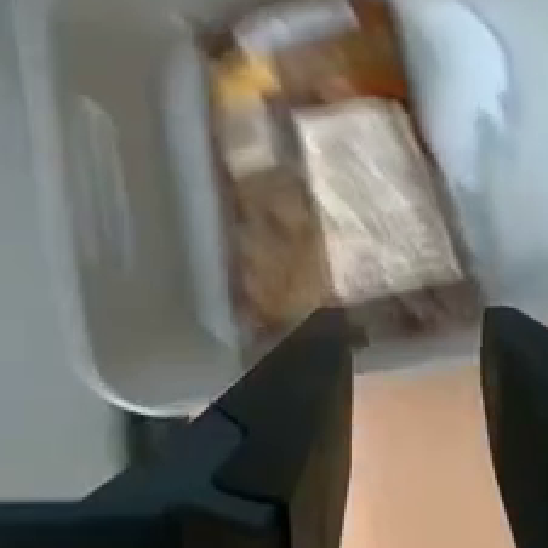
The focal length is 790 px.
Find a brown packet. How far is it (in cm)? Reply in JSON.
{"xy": [340, 229], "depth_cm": 25.6}
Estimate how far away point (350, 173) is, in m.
0.26
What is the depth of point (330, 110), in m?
0.26
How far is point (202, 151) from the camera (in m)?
0.29
